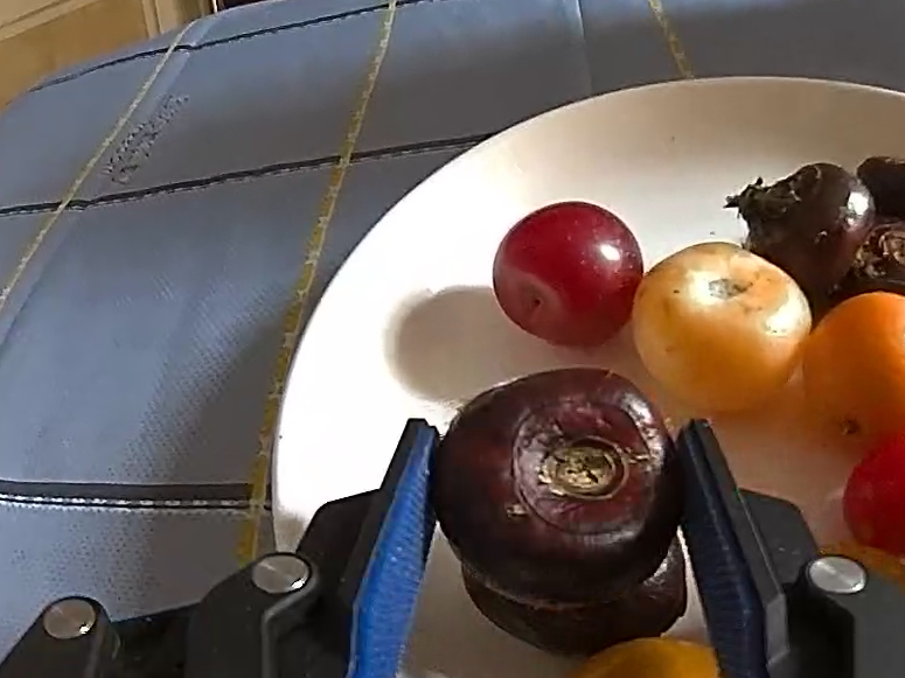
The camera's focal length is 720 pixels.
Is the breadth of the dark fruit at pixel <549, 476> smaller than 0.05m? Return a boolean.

true

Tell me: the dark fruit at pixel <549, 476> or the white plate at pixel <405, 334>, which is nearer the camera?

the dark fruit

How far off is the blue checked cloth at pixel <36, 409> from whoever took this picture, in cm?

20.3cm

